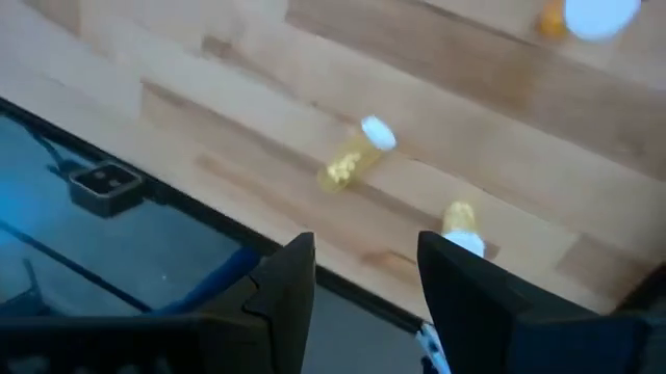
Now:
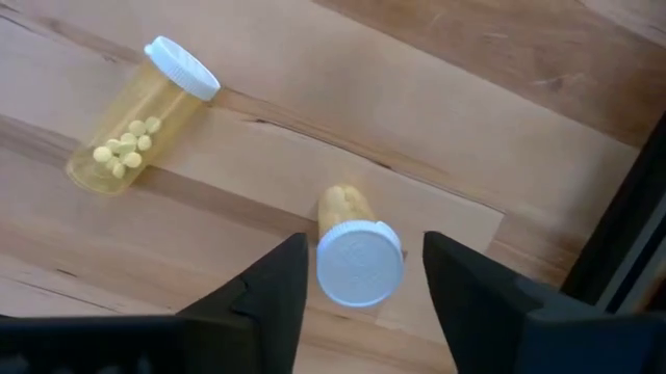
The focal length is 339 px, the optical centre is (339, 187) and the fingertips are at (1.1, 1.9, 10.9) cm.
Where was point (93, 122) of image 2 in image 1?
[328, 153]
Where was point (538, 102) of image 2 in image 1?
[623, 164]
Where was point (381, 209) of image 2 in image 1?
[483, 219]
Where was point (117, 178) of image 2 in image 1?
[336, 183]
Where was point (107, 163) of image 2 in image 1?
[332, 175]
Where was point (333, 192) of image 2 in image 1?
[454, 205]
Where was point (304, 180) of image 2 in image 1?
[438, 196]
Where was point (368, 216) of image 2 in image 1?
[469, 226]
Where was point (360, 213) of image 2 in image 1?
[468, 220]
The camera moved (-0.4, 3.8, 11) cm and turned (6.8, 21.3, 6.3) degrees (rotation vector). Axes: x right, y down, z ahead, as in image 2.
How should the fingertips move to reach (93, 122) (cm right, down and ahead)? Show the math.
Same point in image 1: (328, 153)
Lens distortion: small
Corrected for the turn = (328, 153) rotated by (-6.8, -21.3, -6.3) degrees = (193, 201)
Parallax in x = 193 - 93 = 100 px
Pixels from centre = 193 - 339 = -146 px
Depth = (focal length * move right - pixels from centre * move ahead) / parallax = (339 * (-0.4) - (-146) * 11) / 100 = (-135.6 - (-1606)) / 100 = 1470.4 / 100 = 14.7 cm
Right of the camera ~ -10.8 cm
Down from the camera ~ -2.9 cm
From the fingertips = (right, down, depth) - fingertips = (-10.8, -2.9, 14.7) - (1.1, 1.9, 10.9) = (-11.9, -4.8, 3.8) cm
Between the fingers? no
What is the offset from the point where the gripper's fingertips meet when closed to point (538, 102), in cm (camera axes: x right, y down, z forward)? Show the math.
Same point in image 1: (623, 164)
Lens distortion: small
Corrected for the turn = (623, 164) rotated by (-6.8, -21.3, -6.3) degrees = (452, 186)
Parallax in x = 452 - 538 = -86 px
Pixels from centre = 452 - 339 = 113 px
Depth = (focal length * move right - pixels from centre * move ahead) / parallax = (339 * (-0.4) - 113 * 11) / (-86) = (-135.6 - 1243) / (-86) = -1378.6 / (-86) = 16.0 cm
Right of the camera = (x - centre x) * depth / focal length = (538 - 339) * 16.0 / 339 = 9.4 cm
Down from the camera = (y - centre y) * depth / focal length = (102 - 187) * 16.0 / 339 = -4.0 cm
From the fingertips = (right, down, depth) - fingertips = (9.4, -4.0, 16.0) - (1.1, 1.9, 10.9) = (8.3, -5.9, 5.1) cm
Between the fingers? no
